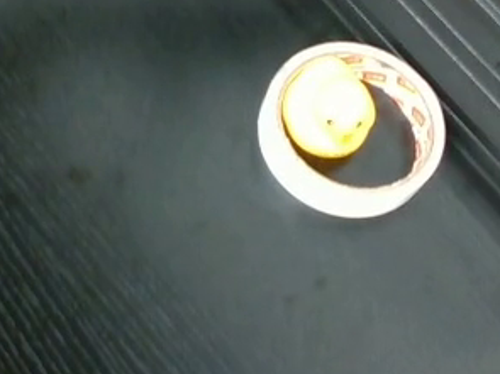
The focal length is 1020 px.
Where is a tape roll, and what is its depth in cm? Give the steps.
Pixel: (377, 66)
Edge pixels: (268, 89), (433, 172)
Size in the image = √((433 − 268)² + (172 − 89)²) = 185 px
Real size ≈ 9.1 cm
Depth = focal length × real size / size in the image = 1020 × 9.1 / 185 = 50.2 cm
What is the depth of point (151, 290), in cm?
48.4
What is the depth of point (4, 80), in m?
0.516
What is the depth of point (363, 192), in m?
0.501
